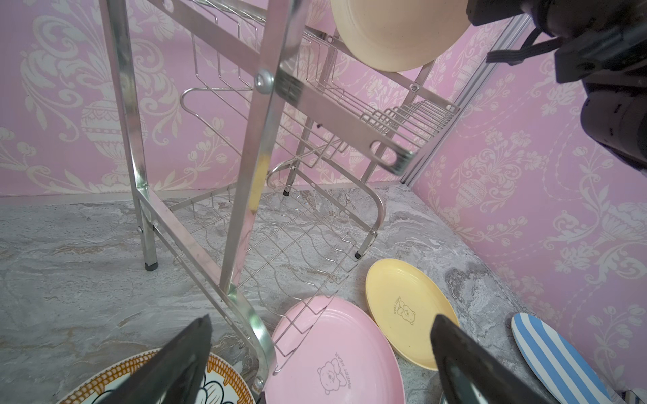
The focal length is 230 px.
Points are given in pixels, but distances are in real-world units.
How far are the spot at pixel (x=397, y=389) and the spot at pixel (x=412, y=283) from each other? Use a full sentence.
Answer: distance from the spot at pixel (x=397, y=389) to the spot at pixel (x=412, y=283) is roughly 21.9 cm
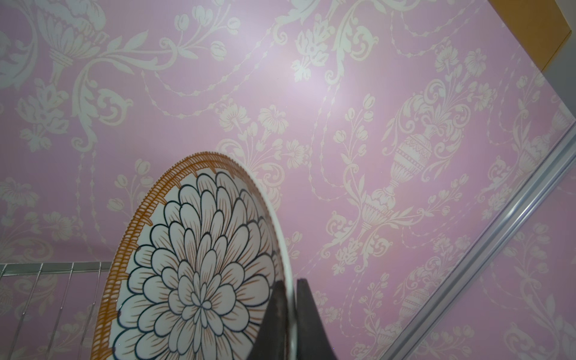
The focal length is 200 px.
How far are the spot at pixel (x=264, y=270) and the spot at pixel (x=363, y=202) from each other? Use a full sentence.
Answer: distance from the spot at pixel (x=264, y=270) to the spot at pixel (x=363, y=202) is roughly 33.8 cm
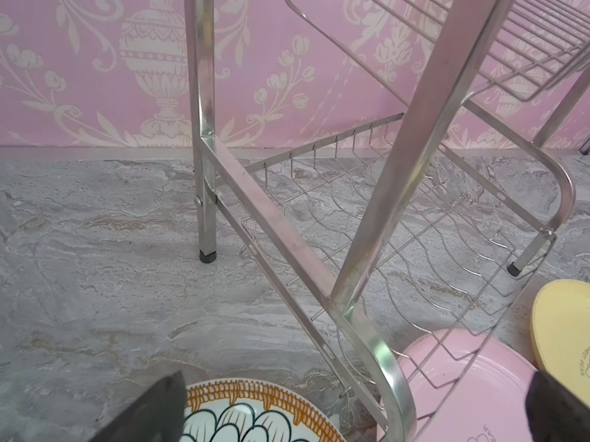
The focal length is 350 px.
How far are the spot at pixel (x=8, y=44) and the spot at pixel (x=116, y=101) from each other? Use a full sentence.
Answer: distance from the spot at pixel (x=8, y=44) to the spot at pixel (x=116, y=101) is roughly 9.7 cm
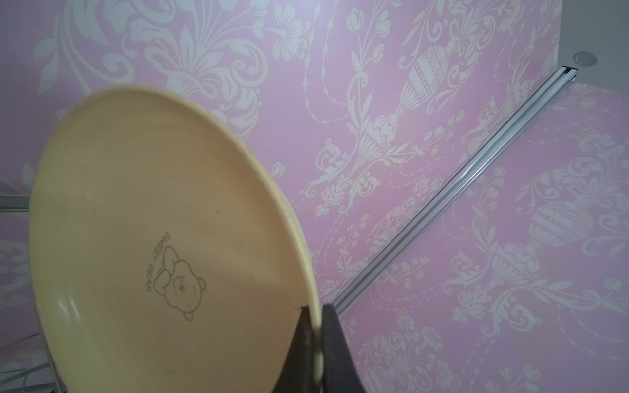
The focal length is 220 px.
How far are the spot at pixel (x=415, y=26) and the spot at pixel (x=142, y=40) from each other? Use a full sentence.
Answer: distance from the spot at pixel (x=415, y=26) to the spot at pixel (x=142, y=40) is roughly 32.2 cm
